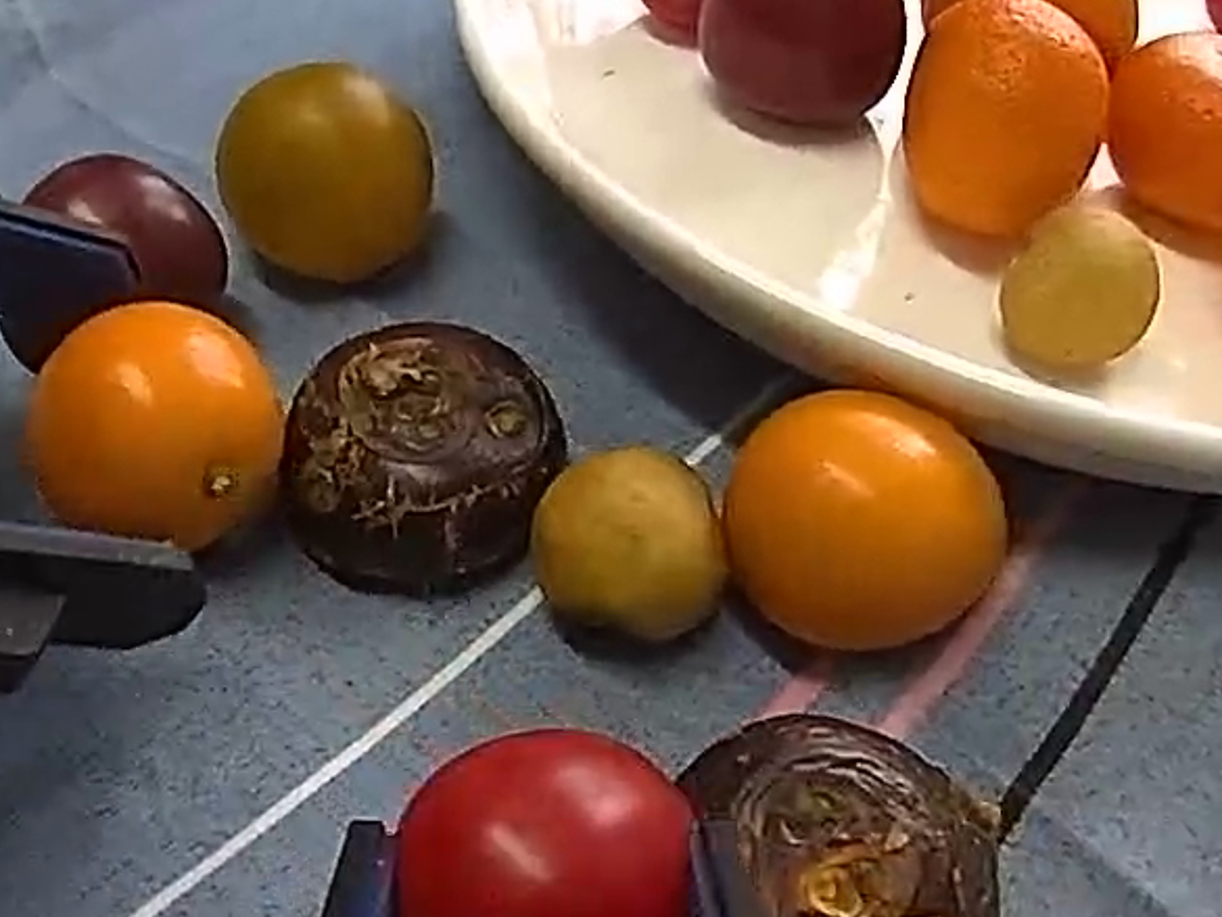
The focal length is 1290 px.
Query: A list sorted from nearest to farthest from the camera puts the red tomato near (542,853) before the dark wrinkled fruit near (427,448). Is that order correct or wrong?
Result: correct
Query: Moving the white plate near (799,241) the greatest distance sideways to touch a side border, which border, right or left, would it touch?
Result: left
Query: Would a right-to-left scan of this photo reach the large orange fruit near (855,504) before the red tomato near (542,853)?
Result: yes
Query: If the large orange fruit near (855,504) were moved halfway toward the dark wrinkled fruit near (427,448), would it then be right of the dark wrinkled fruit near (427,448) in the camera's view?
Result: yes
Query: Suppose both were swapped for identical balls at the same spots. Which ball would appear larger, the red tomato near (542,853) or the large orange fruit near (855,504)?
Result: the red tomato
